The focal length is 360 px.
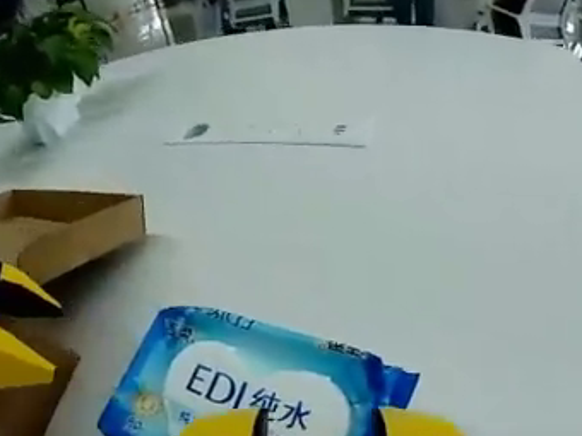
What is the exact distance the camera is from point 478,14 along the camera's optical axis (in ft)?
7.277

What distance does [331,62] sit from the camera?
2.106 feet

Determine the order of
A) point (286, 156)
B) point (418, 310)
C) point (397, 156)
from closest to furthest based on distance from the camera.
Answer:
point (418, 310)
point (397, 156)
point (286, 156)

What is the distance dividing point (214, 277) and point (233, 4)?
338.5cm

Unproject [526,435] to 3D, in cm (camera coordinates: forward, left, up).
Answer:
(15.4, -14.1, -12.9)

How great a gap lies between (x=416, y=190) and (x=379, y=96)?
224mm

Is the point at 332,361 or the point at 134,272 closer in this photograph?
the point at 332,361

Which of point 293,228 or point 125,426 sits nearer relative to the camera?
point 125,426

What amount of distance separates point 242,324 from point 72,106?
77.5 cm

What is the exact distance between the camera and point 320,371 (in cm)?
17.8

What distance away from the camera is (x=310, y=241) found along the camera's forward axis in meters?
0.307

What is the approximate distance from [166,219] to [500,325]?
32.8cm

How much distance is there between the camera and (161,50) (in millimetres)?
1082

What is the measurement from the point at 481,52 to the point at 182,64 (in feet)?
2.335

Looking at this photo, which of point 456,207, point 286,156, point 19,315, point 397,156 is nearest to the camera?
point 19,315

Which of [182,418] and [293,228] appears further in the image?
[293,228]

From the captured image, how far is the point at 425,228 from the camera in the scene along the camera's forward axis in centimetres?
29.4

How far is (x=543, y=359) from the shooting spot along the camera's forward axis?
0.185 m

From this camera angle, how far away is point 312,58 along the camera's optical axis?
67.4cm

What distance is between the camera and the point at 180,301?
285mm

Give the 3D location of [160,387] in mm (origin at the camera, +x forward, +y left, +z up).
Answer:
(191, 81, -100)

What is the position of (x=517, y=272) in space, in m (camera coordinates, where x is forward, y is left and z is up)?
(0.241, -0.178, -0.040)

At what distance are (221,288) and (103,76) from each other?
1.108m
